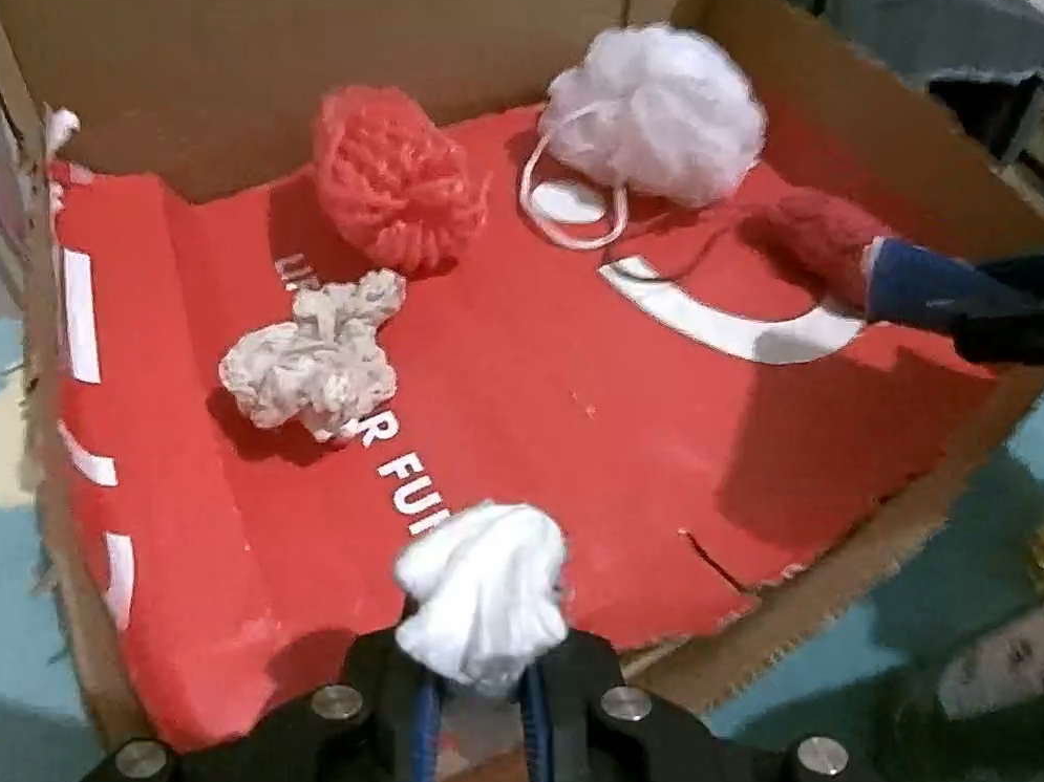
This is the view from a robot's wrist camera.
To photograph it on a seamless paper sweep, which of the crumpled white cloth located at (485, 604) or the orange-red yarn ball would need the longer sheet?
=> the orange-red yarn ball
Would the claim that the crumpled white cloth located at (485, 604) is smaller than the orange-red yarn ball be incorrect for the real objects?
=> no
